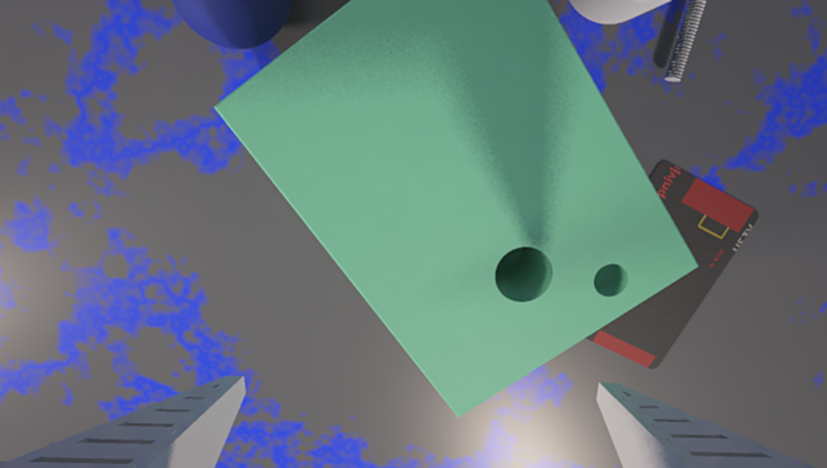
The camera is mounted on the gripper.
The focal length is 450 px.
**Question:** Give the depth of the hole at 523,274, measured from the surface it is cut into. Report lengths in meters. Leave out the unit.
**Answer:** 0.031

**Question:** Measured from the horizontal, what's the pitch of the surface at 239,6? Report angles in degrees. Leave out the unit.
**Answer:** 37

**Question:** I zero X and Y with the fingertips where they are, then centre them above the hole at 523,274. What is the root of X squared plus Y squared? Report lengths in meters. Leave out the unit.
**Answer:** 0.037

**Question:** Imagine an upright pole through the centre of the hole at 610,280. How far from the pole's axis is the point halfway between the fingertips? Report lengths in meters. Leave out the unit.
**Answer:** 0.059

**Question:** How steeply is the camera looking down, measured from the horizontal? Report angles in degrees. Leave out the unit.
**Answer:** 76

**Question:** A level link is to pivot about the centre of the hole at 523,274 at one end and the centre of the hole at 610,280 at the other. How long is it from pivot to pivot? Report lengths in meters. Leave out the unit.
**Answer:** 0.025

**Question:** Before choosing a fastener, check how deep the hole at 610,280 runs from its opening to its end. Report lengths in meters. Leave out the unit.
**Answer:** 0.007

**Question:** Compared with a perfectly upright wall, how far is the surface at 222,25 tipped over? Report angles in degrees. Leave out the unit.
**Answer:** 40

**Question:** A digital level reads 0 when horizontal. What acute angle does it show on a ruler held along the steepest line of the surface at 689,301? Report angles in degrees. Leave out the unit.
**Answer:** 0

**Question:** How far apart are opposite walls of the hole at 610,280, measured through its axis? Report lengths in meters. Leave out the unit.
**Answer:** 0.010

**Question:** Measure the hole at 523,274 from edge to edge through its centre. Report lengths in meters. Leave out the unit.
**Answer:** 0.017

